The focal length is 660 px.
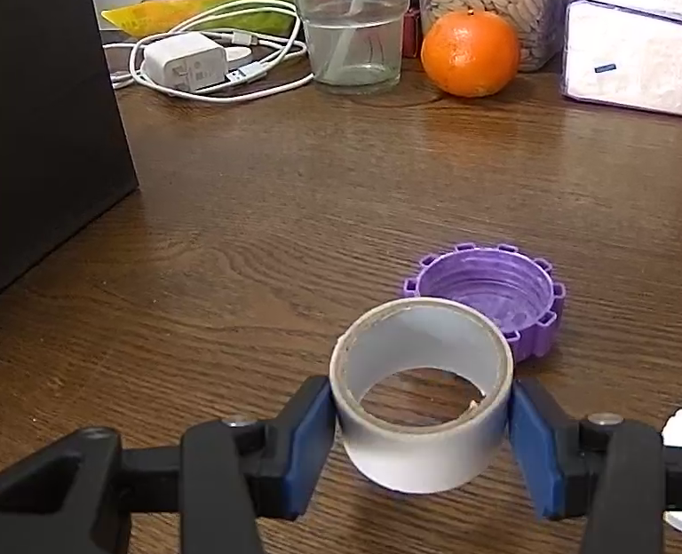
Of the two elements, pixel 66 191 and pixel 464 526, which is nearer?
pixel 464 526

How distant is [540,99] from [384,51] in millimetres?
110

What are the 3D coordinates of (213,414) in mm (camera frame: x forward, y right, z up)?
(215, -43, -45)

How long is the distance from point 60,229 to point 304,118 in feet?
0.564

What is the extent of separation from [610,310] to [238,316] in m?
0.142

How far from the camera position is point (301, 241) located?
29.5 centimetres

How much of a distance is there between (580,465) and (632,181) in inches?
10.08

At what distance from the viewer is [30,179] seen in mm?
284

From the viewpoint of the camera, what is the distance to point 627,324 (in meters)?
0.228

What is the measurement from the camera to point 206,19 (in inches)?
21.03

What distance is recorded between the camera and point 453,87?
1.332ft

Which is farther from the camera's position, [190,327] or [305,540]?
[190,327]

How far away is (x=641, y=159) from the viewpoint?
0.331 meters

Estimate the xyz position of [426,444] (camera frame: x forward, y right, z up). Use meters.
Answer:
(0.127, 0.016, -0.033)

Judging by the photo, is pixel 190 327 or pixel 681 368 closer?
pixel 681 368

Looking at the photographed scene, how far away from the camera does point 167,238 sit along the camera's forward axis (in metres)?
0.307

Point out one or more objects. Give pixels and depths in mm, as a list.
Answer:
- counter [606,206]: 296 mm
- tape roll [422,407]: 208 mm

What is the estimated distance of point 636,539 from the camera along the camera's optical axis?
0.217 ft
